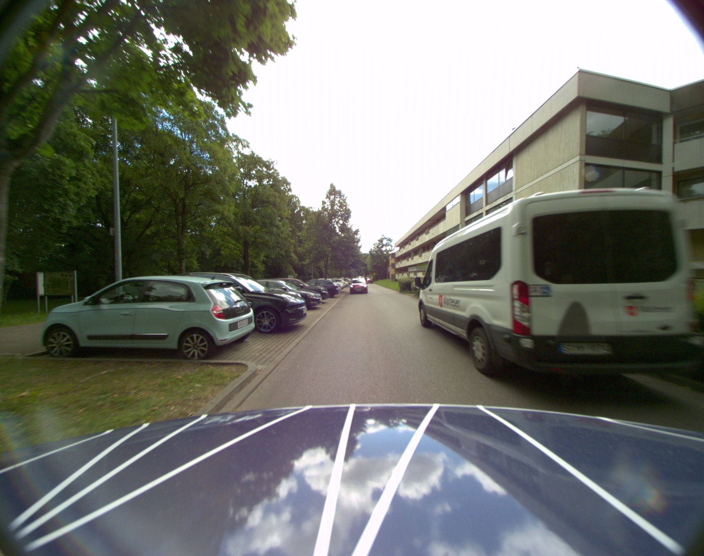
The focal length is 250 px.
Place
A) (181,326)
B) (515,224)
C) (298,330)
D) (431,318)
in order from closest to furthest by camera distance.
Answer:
(515,224) < (181,326) < (431,318) < (298,330)

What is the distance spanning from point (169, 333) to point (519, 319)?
5326 millimetres

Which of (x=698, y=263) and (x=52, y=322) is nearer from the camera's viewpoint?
(x=698, y=263)

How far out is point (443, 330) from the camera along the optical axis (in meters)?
5.36

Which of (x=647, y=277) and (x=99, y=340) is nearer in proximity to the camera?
(x=647, y=277)

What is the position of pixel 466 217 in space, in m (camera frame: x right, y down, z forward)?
(10.21, -5.73, 22.30)

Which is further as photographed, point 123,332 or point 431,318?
point 431,318

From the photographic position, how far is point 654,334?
1980 mm

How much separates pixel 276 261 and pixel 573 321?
169 ft

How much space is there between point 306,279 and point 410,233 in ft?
87.5

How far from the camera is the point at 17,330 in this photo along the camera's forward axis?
707 cm

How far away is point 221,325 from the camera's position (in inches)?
181

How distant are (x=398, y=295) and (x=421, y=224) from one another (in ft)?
58.1

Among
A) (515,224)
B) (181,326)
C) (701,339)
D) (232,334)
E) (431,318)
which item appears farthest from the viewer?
(431,318)

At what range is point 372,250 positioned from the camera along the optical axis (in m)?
79.2

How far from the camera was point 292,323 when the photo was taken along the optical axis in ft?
23.0

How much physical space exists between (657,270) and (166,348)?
21.0ft

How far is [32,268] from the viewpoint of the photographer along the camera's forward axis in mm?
15198

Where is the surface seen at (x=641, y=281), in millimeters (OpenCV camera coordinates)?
(2370, 10, 2031)

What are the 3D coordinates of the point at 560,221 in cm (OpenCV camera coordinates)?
(186, -53, 221)

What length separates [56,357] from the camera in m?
4.39

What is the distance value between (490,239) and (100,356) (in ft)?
22.3

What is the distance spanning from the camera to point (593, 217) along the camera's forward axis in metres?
2.08
